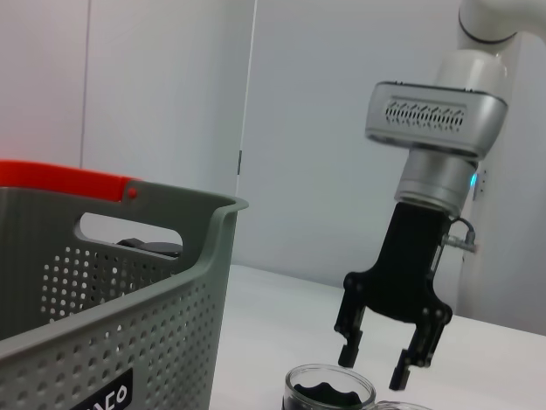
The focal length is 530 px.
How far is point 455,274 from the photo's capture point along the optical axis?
87.2cm

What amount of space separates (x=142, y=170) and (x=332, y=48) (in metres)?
0.386

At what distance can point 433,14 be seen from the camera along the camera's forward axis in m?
0.823

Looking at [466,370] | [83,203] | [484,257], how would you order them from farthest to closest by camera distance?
[484,257] → [466,370] → [83,203]

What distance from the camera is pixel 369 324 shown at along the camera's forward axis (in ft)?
2.426

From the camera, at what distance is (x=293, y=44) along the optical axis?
89.3cm

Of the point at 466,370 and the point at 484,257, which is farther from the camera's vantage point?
the point at 484,257

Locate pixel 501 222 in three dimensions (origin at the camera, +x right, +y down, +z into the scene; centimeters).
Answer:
(35.5, 2.7, 83.8)

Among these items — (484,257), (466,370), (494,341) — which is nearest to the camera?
(466,370)

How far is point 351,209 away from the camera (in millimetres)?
898

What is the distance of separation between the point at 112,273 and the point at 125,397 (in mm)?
207

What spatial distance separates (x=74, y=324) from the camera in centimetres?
23.3

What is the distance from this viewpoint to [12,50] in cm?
48.5

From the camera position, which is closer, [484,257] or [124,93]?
[124,93]

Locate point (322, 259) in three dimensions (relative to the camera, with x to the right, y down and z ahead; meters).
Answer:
(0.087, 0.094, 0.925)

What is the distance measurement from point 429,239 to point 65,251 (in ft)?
1.050

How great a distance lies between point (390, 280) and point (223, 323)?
1.034 ft

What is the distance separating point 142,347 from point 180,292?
0.138 feet

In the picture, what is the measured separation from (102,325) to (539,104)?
755 millimetres

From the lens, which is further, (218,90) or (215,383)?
(218,90)

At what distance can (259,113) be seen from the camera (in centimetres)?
92.5

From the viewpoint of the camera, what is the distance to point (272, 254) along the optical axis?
952 millimetres

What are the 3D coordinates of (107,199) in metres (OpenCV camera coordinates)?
(-0.149, -0.005, 0.478)
